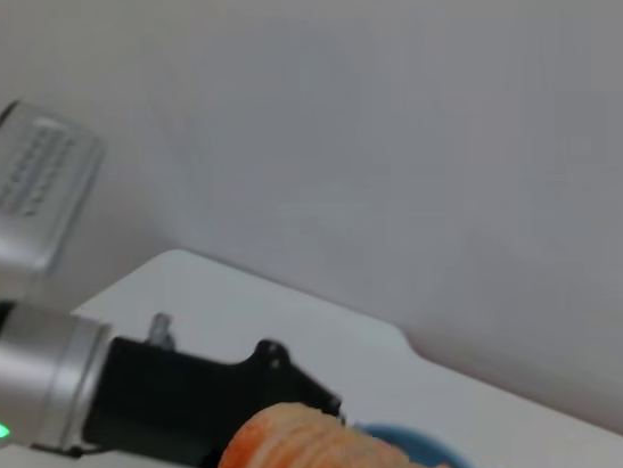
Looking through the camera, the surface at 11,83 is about 0.88 meters away.
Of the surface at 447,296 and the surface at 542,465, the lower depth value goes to the surface at 542,465.
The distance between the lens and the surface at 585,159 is 0.40 meters.
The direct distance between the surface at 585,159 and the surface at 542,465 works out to 0.20 meters.
